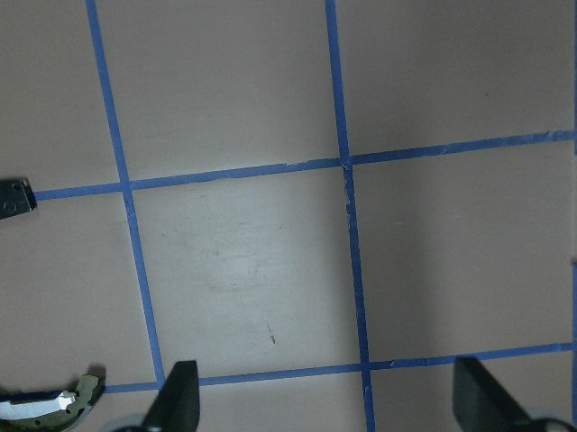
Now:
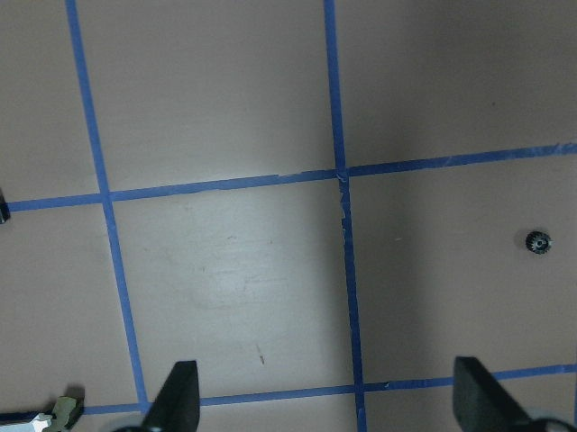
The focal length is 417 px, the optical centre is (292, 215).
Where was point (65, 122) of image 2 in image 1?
[88, 117]
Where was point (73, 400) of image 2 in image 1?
[95, 379]
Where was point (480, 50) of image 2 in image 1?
[473, 44]
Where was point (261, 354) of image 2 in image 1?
[271, 334]
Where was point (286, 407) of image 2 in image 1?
[295, 385]
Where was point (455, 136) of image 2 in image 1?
[452, 125]
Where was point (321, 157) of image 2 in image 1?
[326, 147]
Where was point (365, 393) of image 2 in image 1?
[371, 371]
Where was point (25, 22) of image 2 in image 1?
[52, 24]
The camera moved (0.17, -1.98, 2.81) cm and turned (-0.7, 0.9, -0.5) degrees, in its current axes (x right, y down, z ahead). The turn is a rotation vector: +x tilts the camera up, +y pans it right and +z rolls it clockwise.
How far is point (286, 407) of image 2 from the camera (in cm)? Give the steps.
Same point in image 1: (295, 385)
Lens distortion: small
Corrected for the turn = (295, 385) rotated by (0.7, -0.9, 0.5) degrees = (287, 379)
Parallax in y = 379 - 407 = -28 px
Pixels from centre = 379 - 215 = 164 px
Depth = (focal length · move down - pixels from centre · move ahead) / parallax = (417 · (-1.98) - 164 · 2.81) / (-28) = (-825.66 - 460.84) / (-28) = -1286.5 / (-28) = 45.9 cm
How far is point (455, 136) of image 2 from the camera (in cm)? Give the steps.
Same point in image 1: (452, 125)
Lens distortion: small
Corrected for the turn = (452, 125) rotated by (0.7, -0.9, 0.5) degrees = (446, 122)
Parallax in y = 122 - 136 = -14 px
Pixels from centre = 122 - 215 = -93 px
Depth = (focal length · move down - pixels from centre · move ahead) / parallax = (417 · (-1.98) - (-93) · 2.81) / (-14) = (-825.66 - (-261.33)) / (-14) = -564.33 / (-14) = 40.3 cm
